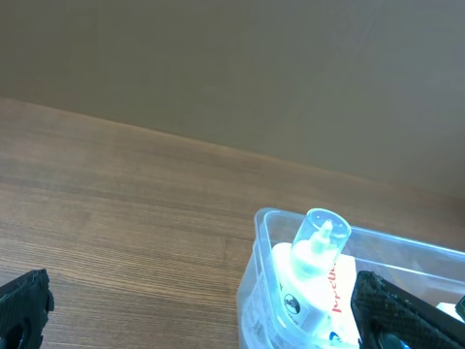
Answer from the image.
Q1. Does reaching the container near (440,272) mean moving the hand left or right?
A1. Right, judging by the image.

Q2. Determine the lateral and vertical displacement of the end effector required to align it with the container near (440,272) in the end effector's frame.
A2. Move the gripper 0.234 m to the right and 0.150 m down.

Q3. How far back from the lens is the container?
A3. Approximately 0.307 m.

